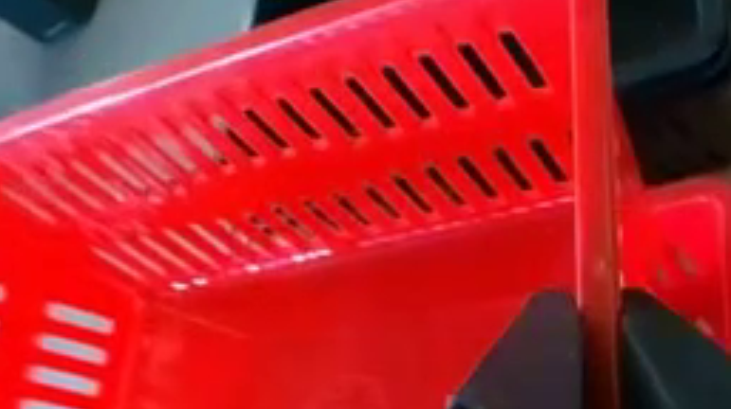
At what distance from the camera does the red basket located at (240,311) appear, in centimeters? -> Estimated at 19.7 centimeters.
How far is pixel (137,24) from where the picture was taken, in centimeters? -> Depth: 306.1 centimeters.
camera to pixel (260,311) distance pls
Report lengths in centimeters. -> 19.4 centimeters.
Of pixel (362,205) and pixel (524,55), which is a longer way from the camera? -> Pixel (362,205) is more distant.
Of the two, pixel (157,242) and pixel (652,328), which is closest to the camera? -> Pixel (652,328) is closer to the camera.
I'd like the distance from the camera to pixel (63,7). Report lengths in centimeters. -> The depth is 329.8 centimeters.
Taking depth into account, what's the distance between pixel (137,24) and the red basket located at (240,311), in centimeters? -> About 300.2 centimeters.
